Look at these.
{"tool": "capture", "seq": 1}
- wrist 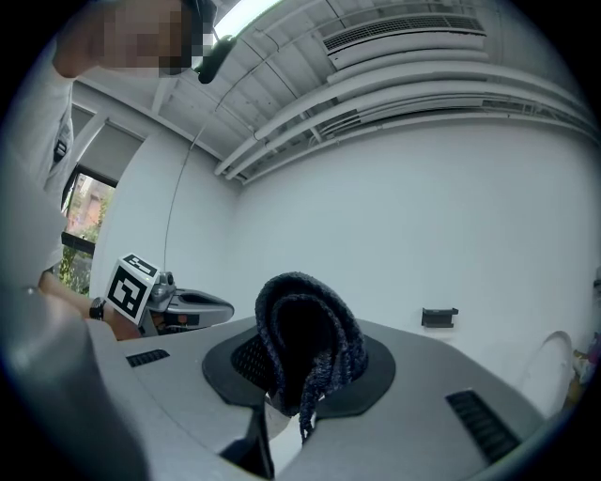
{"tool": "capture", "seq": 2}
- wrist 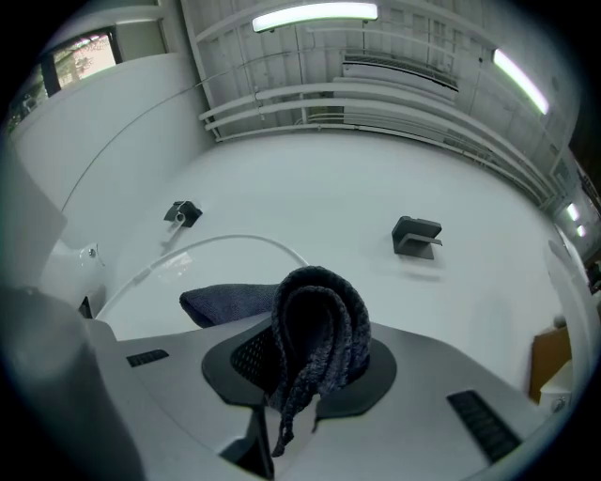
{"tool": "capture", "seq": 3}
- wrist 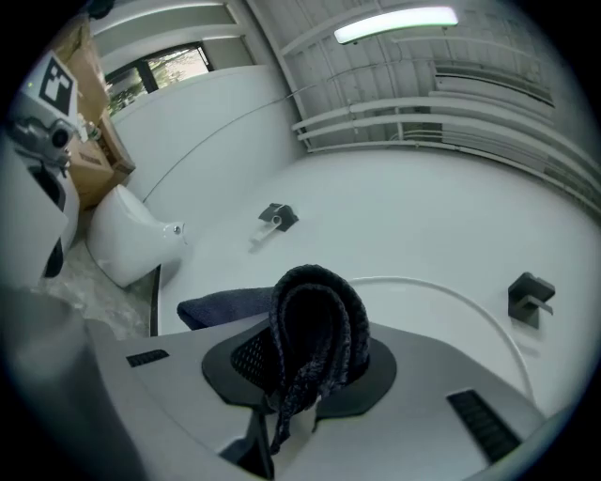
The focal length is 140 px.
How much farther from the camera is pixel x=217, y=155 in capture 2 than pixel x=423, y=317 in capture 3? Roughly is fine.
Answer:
4 feet
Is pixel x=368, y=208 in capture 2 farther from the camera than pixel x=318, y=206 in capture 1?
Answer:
Nope
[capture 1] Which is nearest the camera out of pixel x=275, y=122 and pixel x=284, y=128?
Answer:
Pixel x=275, y=122
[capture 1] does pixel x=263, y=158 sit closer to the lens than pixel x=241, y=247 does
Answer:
Nope
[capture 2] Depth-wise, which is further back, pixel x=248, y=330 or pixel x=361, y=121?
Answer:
Pixel x=361, y=121
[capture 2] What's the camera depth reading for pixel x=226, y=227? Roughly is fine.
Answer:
2 feet
